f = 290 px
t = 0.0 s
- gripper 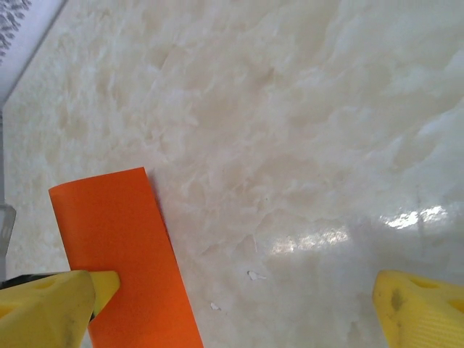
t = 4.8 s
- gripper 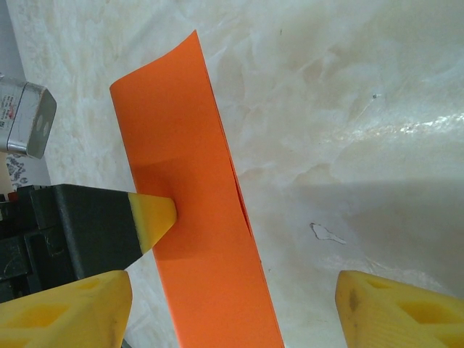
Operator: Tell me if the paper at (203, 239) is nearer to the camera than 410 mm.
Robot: Yes
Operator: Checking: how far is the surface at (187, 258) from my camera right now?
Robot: Along the camera's viewing axis, the surface at (187, 258) is 195 mm out.
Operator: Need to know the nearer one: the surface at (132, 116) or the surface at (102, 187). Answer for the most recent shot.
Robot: Between the surface at (102, 187) and the surface at (132, 116), the nearer to the camera turns out to be the surface at (132, 116).
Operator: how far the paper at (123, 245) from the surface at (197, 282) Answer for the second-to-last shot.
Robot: From the paper at (123, 245) to the surface at (197, 282) it is 75 mm.
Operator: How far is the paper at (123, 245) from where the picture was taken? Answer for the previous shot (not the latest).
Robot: The scene depth at the paper at (123, 245) is 260 mm.
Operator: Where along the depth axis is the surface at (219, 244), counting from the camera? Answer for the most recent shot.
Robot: The distance between the lens and the surface at (219, 244) is 177 mm.
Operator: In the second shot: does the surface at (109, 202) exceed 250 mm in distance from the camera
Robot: No
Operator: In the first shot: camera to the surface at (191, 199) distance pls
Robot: The surface at (191, 199) appears at a camera distance of 265 mm.
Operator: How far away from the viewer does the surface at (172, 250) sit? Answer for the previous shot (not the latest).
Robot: The camera sees the surface at (172, 250) at a depth of 279 mm.
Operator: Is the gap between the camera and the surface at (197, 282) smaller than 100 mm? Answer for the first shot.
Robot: No
